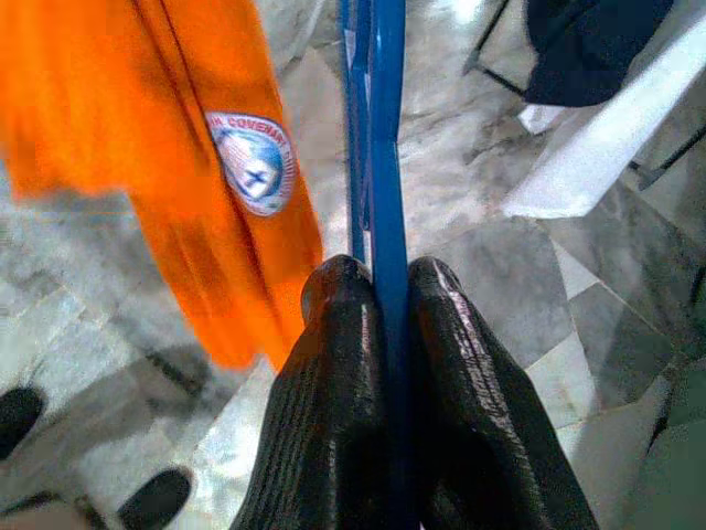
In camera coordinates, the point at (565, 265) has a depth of 37.4 inches.
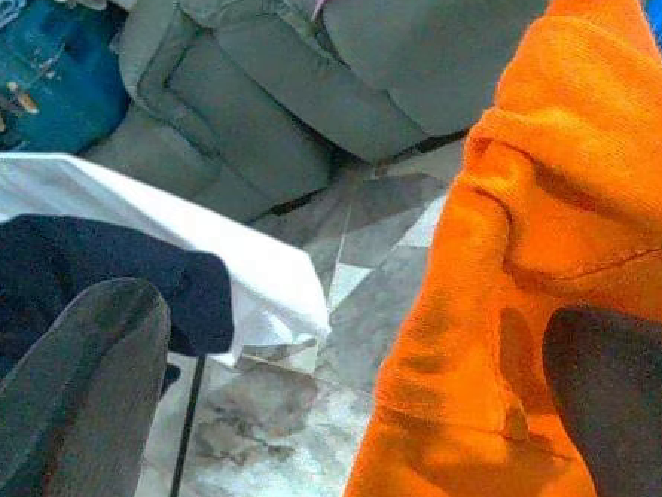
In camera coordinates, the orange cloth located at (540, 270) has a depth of 4.1 inches.
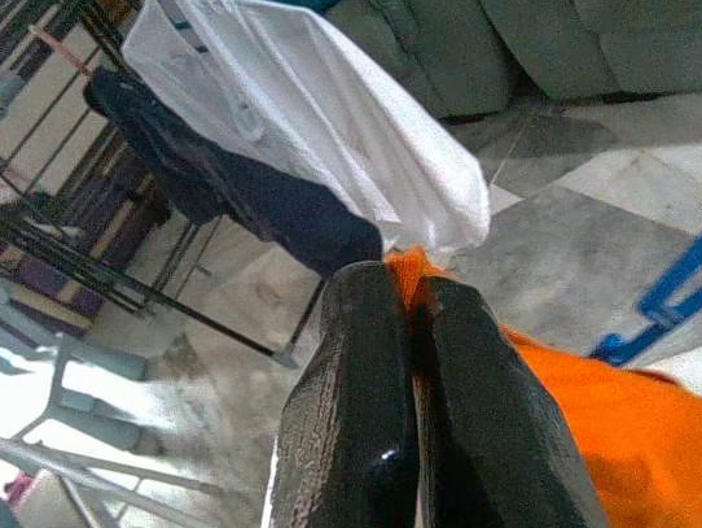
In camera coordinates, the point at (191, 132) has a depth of 23.2 inches.
